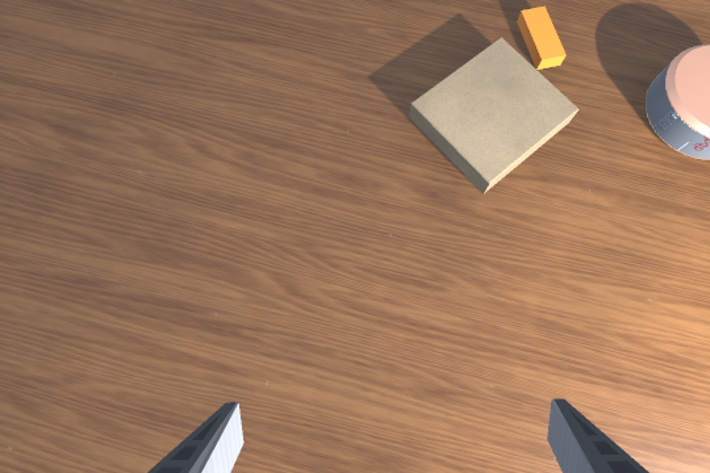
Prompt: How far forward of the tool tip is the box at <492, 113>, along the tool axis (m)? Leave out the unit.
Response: 0.226

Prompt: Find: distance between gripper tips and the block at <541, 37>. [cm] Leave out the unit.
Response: 33.4

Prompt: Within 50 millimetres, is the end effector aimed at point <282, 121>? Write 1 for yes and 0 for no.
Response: 0

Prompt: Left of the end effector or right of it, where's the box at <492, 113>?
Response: right

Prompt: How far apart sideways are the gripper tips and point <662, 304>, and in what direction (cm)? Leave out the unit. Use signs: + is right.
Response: 18.9

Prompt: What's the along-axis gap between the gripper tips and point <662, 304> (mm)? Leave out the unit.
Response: 171

